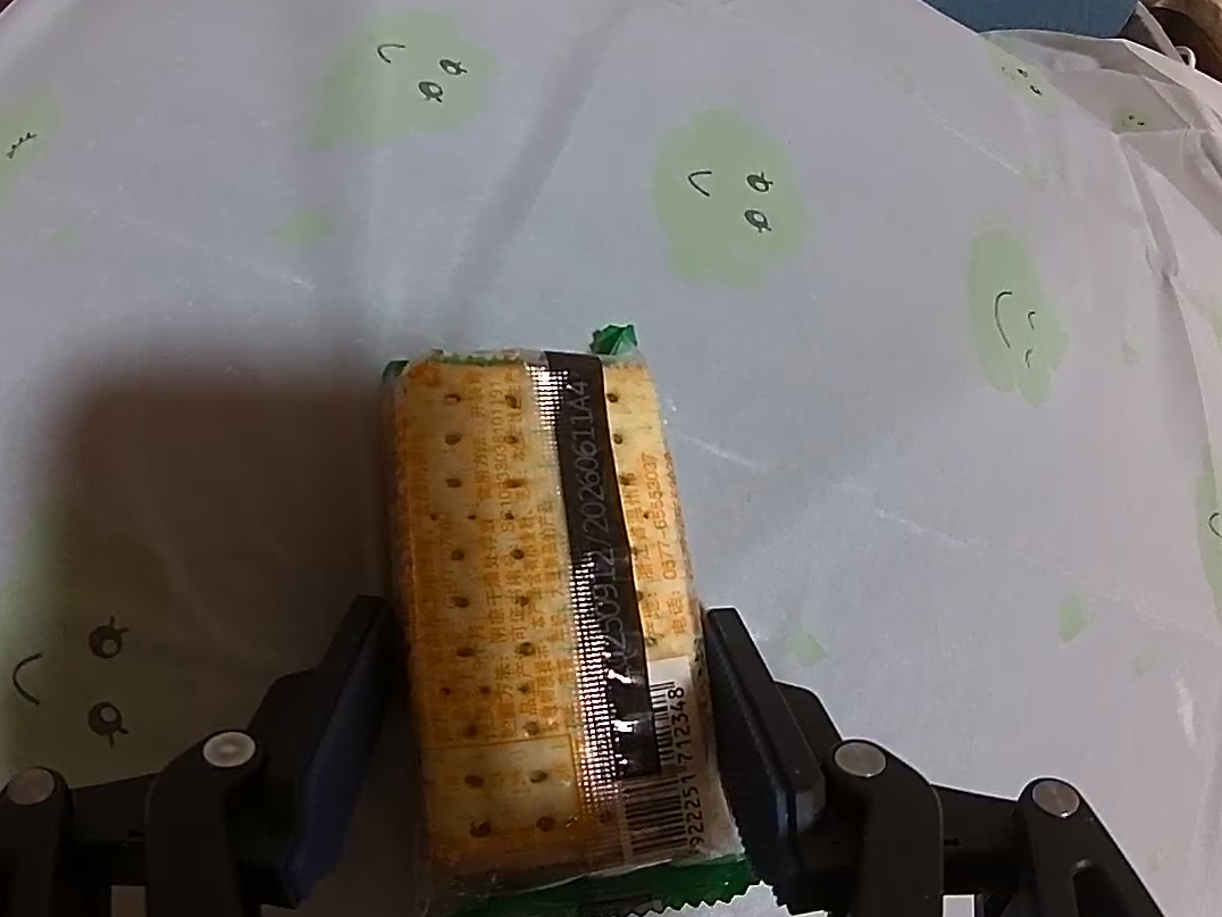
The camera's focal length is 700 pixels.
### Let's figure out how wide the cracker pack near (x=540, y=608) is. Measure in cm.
4.3 cm

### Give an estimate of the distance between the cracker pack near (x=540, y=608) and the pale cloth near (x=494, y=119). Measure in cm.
13.0 cm

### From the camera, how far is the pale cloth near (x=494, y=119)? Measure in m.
0.170 m

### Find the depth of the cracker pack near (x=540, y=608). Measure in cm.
9.7 cm

